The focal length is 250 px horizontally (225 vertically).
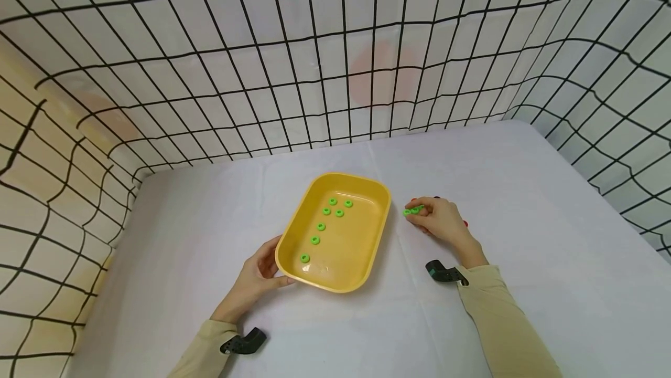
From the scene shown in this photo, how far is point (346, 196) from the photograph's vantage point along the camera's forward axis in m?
0.550

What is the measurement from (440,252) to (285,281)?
0.278m

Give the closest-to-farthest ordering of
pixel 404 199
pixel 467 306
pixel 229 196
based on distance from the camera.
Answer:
1. pixel 467 306
2. pixel 404 199
3. pixel 229 196

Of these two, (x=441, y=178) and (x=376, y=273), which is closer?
(x=376, y=273)

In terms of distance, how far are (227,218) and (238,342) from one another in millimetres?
279

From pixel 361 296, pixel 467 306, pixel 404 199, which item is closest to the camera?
pixel 467 306

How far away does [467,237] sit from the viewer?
1.364 feet

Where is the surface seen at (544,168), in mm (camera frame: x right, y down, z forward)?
(479, -55, 565)

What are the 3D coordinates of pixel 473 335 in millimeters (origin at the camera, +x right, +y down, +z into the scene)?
(216, 243, 382)

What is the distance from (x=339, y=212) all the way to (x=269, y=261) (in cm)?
17.2

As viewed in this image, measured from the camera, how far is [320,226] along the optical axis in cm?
51.1

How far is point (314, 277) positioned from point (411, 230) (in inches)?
8.25

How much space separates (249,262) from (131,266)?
29.0 centimetres

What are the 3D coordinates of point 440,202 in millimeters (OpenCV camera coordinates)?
(199, 25, 455)

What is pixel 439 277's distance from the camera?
422 mm

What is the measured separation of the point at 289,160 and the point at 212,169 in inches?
7.68

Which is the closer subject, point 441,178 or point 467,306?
point 467,306

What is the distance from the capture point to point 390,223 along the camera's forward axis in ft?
1.680

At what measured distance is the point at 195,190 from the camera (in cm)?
60.7

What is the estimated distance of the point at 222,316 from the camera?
1.254 feet

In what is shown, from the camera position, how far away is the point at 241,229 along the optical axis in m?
0.551

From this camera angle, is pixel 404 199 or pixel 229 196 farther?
pixel 229 196

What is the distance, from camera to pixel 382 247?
48.5cm
